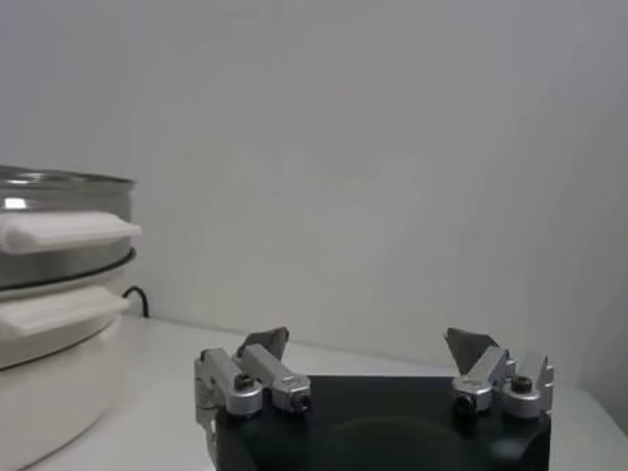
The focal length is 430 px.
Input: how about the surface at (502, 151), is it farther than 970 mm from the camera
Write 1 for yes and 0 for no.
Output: 0
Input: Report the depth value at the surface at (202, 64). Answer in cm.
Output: 63.2
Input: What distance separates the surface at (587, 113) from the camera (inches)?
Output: 19.0
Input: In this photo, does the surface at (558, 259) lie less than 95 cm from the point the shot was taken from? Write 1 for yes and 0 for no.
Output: 1
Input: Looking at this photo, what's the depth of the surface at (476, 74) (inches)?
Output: 20.2
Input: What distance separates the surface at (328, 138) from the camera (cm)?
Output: 58.1
